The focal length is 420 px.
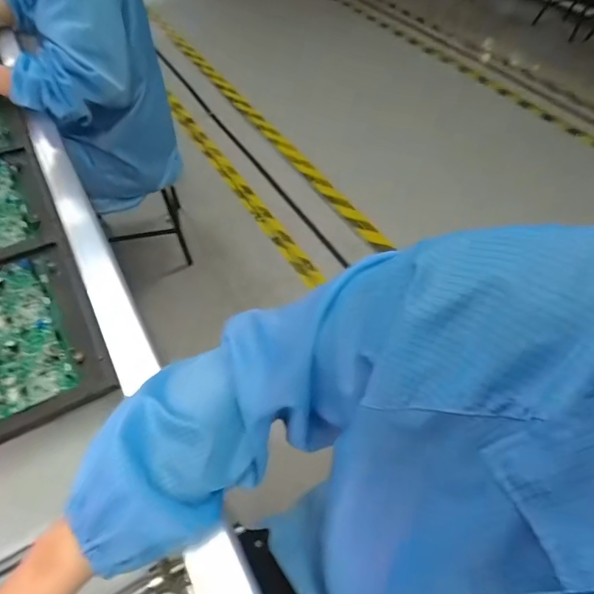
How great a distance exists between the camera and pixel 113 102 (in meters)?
0.865

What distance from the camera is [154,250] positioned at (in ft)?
4.757

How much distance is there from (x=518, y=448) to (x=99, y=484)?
11.89 inches

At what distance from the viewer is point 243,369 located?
40.0cm

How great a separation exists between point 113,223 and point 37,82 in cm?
94.7

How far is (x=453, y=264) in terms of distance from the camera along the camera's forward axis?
256 mm

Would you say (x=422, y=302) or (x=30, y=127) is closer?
(x=422, y=302)

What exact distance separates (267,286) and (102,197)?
652 millimetres

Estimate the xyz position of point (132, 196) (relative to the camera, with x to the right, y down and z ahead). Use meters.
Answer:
(-0.480, -0.293, 1.178)

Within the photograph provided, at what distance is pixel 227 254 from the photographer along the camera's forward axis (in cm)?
153.2

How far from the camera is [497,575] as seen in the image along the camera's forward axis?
0.729 feet

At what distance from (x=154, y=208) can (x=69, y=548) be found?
4.826ft

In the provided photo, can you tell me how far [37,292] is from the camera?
0.543 meters

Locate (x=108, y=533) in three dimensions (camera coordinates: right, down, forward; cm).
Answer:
(-14.6, 18.2, 32.8)

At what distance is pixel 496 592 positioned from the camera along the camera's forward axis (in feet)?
0.730

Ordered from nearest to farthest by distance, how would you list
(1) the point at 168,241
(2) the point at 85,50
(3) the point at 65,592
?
(3) the point at 65,592 < (2) the point at 85,50 < (1) the point at 168,241

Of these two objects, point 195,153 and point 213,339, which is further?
point 195,153

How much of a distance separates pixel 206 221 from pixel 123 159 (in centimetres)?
49.0

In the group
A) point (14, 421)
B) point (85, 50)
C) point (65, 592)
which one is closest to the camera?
point (65, 592)

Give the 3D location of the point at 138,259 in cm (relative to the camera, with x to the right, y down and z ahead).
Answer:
(-55.7, -13.5, 144.0)

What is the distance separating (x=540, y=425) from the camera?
0.207 metres

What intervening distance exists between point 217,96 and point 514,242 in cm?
228.6
